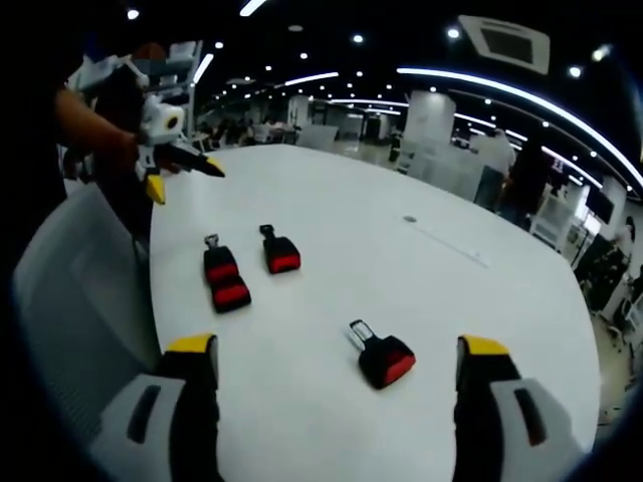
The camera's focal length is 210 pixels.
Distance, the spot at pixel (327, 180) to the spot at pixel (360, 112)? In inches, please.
210 inches.
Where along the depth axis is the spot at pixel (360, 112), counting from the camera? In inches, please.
191 inches.
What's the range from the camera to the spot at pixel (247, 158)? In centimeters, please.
109 centimeters.
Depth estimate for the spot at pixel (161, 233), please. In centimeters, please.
37 centimeters.
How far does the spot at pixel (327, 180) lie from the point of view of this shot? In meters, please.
0.78 meters.
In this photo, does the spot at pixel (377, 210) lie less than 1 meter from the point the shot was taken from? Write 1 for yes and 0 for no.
1
